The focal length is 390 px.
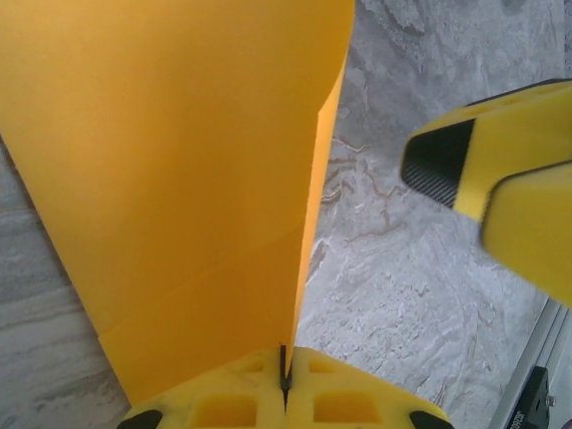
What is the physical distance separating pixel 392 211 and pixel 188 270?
106 mm

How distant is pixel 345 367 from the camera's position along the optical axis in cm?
7.7

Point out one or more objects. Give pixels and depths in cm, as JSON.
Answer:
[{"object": "paper", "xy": [175, 164], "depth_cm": 8.8}]

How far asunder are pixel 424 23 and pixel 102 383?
19.8 centimetres

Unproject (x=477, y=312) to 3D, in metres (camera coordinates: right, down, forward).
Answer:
(0.126, 0.065, 0.256)

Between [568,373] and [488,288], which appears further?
[568,373]

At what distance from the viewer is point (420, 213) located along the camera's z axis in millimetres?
191

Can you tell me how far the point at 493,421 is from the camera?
0.960 feet

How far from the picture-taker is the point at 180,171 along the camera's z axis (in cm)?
8.9

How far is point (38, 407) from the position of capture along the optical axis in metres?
0.074

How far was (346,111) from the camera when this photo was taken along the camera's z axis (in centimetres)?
14.5

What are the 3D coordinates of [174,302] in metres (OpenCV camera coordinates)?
(-0.026, 0.021, 0.090)

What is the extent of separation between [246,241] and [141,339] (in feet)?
0.109

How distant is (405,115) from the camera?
0.178 metres

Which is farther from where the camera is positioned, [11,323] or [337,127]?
[337,127]

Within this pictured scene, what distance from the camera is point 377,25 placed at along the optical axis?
15.9 centimetres

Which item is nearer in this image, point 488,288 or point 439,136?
point 439,136
